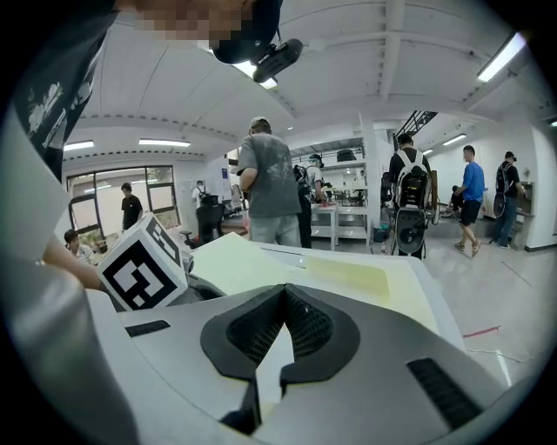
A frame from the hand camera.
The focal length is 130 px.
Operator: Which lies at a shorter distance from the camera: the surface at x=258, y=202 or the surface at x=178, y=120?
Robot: In the comparison between the surface at x=258, y=202 and the surface at x=178, y=120, the closer to the camera is the surface at x=258, y=202.
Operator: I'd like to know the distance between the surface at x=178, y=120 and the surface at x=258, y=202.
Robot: Straight-line distance, the surface at x=178, y=120 to the surface at x=258, y=202: 2.99 m.
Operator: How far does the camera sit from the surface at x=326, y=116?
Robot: The distance from the camera to the surface at x=326, y=116 is 2.22 m.
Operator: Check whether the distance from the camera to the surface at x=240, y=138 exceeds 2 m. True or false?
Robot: True
